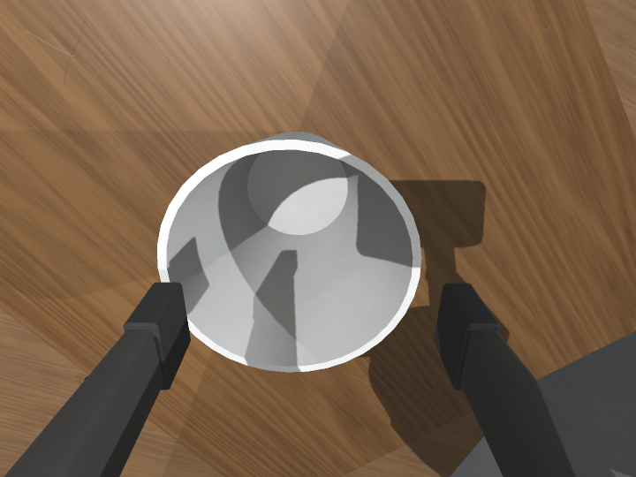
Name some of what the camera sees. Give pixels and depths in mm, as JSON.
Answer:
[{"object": "cup", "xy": [291, 253], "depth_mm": 215}]

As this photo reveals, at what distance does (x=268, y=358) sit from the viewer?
0.152m

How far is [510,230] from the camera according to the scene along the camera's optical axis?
238mm

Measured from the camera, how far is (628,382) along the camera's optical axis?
19.82 inches

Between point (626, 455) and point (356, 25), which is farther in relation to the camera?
point (626, 455)

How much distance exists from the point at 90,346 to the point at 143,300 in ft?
0.724

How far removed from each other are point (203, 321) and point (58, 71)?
0.154m

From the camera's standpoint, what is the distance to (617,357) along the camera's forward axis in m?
0.529

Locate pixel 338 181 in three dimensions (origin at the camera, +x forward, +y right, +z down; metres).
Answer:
(0.219, 0.012, -0.032)

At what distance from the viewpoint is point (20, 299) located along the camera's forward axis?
0.824 feet

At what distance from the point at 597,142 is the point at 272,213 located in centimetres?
18.8

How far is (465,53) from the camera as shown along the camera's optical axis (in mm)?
196

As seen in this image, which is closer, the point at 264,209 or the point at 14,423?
the point at 264,209

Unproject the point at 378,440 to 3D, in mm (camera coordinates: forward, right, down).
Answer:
(314, 49, 164)

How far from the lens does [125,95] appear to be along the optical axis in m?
0.201

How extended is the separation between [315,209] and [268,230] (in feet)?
0.099

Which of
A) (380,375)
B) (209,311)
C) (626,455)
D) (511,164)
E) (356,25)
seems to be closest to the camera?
(209,311)

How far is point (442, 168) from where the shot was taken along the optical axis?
22.1cm
